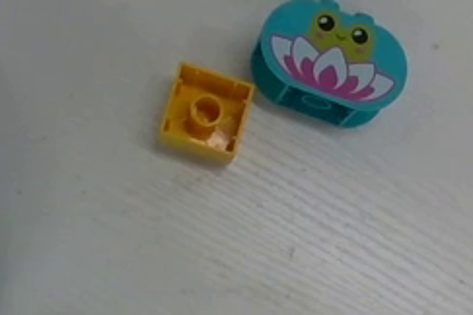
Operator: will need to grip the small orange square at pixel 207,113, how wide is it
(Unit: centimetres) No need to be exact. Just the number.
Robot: 3
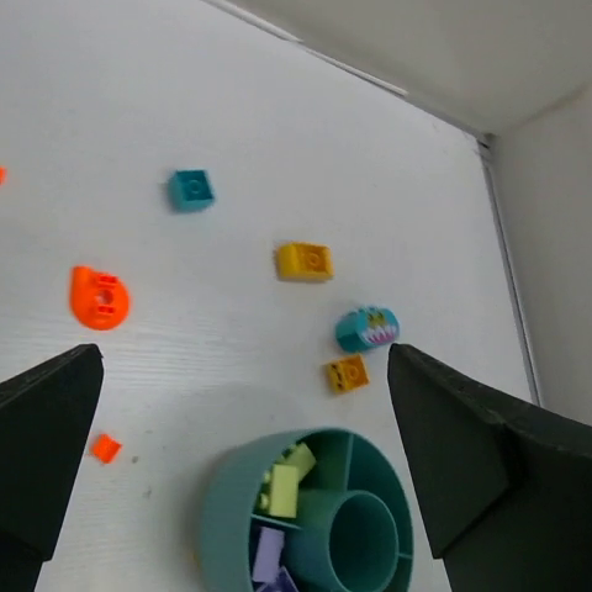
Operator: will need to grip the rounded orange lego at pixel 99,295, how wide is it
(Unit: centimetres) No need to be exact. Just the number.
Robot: 4
